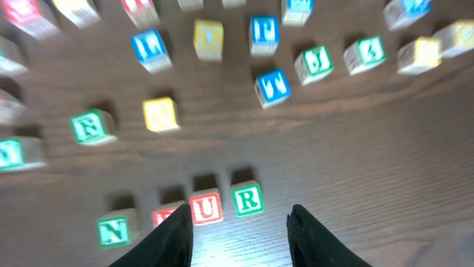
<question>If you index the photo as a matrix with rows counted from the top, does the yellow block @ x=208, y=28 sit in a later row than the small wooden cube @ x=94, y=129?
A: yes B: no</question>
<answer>B: no</answer>
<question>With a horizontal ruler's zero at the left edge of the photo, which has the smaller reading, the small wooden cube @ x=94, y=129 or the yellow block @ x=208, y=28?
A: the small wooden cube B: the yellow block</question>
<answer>A: the small wooden cube</answer>
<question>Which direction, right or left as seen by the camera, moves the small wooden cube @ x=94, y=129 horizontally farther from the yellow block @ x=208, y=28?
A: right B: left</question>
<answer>B: left</answer>
